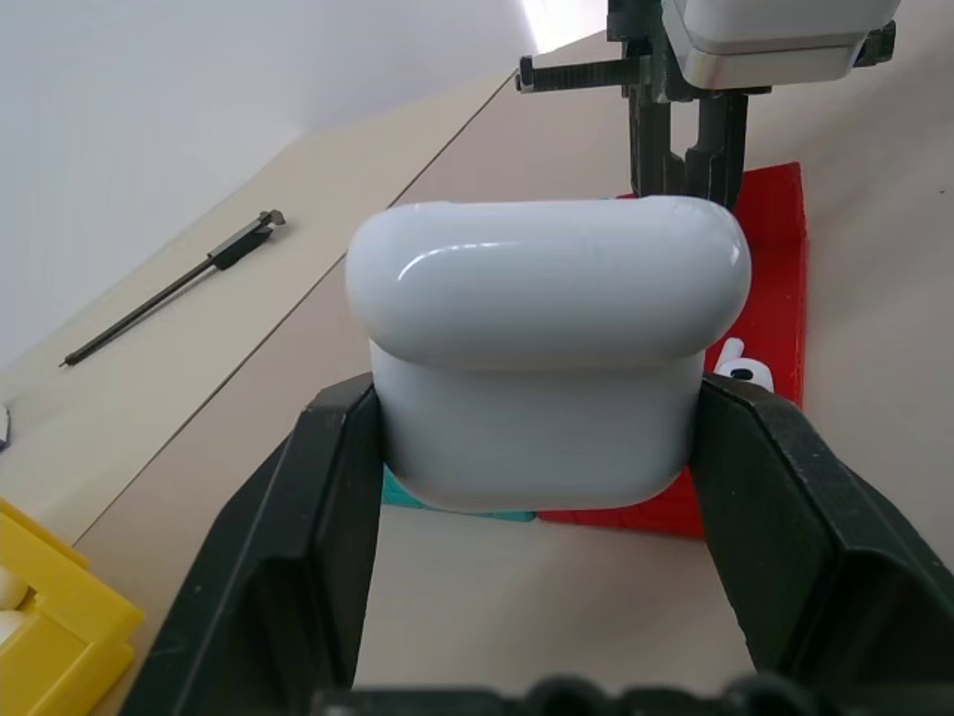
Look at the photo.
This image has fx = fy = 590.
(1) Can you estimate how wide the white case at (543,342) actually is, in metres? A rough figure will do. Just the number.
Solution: 0.05
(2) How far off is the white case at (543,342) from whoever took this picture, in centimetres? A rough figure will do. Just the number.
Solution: 8
